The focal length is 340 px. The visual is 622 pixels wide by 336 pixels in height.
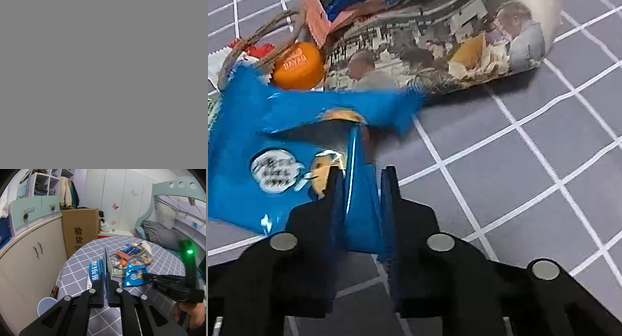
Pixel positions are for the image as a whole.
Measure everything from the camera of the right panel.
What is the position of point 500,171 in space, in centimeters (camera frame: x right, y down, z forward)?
(3.5, 0.2, 13.8)

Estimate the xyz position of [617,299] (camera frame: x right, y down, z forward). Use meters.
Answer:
(0.076, 0.053, 0.106)

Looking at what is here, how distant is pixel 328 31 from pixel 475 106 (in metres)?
0.08

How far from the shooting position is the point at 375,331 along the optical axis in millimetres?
112

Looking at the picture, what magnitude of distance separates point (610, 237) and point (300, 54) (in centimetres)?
16.8

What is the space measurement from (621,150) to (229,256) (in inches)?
6.86

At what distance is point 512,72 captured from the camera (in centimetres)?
14.4

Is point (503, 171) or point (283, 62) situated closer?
point (503, 171)

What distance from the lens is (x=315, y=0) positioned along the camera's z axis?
167mm

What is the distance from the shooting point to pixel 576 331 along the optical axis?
62 millimetres

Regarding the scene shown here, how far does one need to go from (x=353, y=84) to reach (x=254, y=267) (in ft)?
0.35

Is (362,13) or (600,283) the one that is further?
(362,13)

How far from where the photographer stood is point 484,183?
136mm

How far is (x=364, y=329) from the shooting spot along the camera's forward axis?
0.11 metres

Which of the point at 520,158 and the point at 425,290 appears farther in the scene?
the point at 520,158

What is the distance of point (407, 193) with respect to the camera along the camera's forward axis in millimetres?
137

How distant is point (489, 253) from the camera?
12.1 cm
